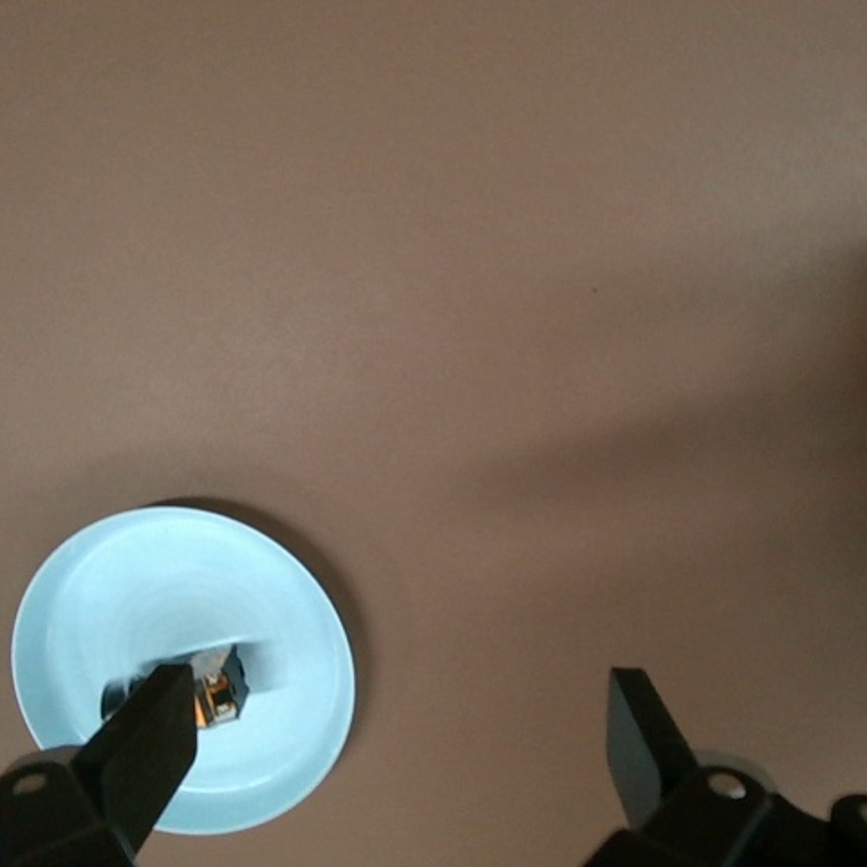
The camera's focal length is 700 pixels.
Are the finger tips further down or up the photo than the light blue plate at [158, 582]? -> down
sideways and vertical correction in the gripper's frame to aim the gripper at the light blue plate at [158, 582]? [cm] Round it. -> 14 cm left / 3 cm down
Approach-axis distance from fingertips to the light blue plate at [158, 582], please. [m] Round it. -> 0.21 m
